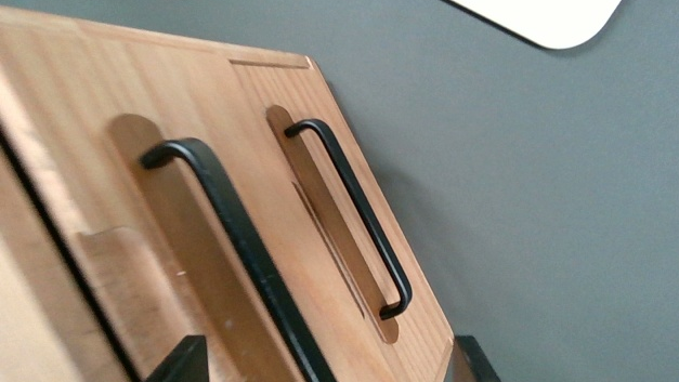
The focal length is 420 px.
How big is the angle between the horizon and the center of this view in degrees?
62°

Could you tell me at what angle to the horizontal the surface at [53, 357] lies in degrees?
13°

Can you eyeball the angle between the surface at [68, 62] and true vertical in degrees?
3°

